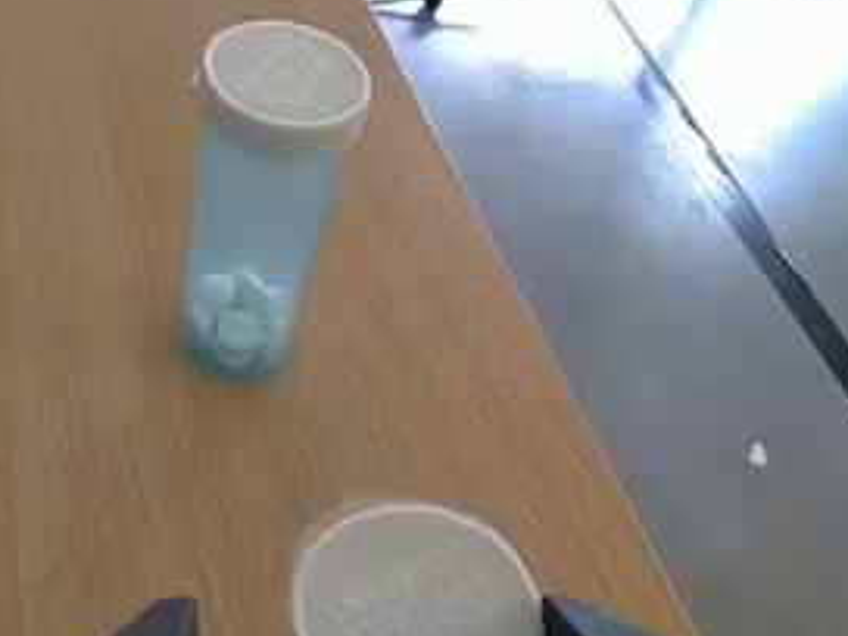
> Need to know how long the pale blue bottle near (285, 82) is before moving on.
I'd say 0.062 metres.
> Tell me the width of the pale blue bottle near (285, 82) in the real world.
I'd say 0.022 metres.
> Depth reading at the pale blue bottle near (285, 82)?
Its depth is about 0.149 metres.
